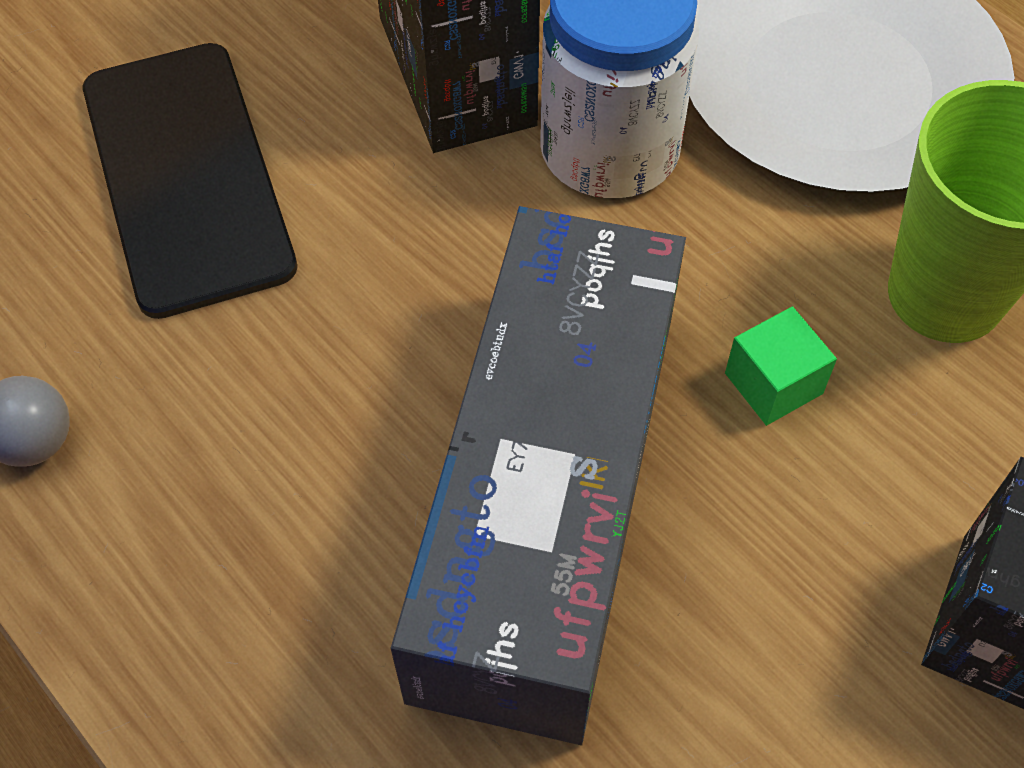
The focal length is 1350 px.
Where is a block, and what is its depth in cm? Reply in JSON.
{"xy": [779, 365], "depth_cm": 59.1}
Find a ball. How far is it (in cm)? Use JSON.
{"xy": [30, 421], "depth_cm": 57.5}
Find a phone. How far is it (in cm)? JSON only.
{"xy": [187, 181], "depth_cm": 67.4}
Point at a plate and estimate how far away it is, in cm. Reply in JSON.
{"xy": [837, 80], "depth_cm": 71.1}
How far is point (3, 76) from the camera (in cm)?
72.0
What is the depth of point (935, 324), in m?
0.623
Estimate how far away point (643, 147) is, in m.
0.640
